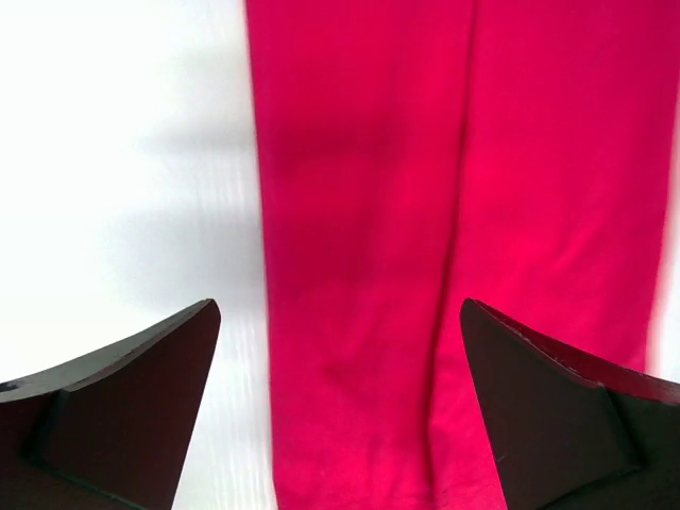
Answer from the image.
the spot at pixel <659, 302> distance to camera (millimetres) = 223
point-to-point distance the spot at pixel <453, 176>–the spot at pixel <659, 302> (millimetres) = 133
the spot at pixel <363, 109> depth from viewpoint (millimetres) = 208
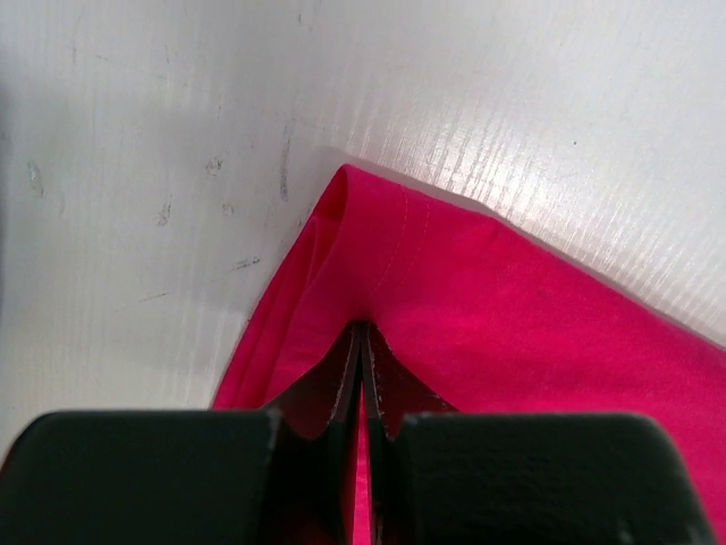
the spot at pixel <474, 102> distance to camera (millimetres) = 124
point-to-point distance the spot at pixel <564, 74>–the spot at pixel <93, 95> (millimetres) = 130
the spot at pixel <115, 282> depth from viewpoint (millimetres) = 145
